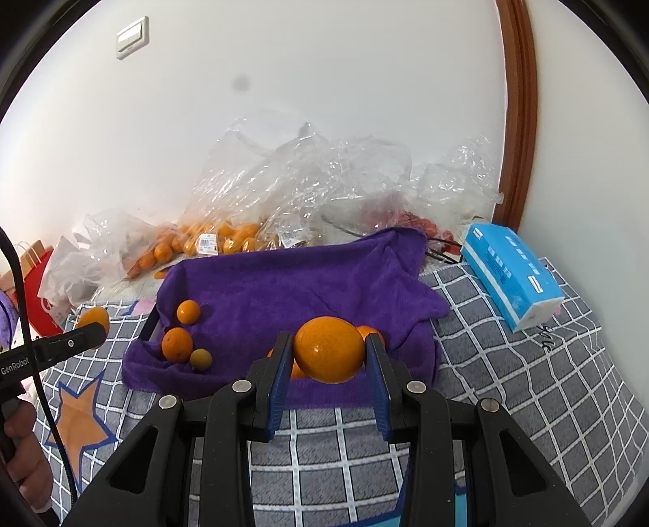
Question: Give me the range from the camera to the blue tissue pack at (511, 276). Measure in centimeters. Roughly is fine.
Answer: 23

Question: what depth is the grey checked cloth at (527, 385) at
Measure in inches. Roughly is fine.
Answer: 7

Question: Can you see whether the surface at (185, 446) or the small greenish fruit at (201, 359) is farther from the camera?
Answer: small greenish fruit at (201, 359)

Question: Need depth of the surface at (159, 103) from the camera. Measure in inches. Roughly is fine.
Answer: 12

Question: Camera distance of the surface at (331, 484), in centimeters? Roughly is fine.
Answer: 15

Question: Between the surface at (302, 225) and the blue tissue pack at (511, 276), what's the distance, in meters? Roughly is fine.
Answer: 0.30

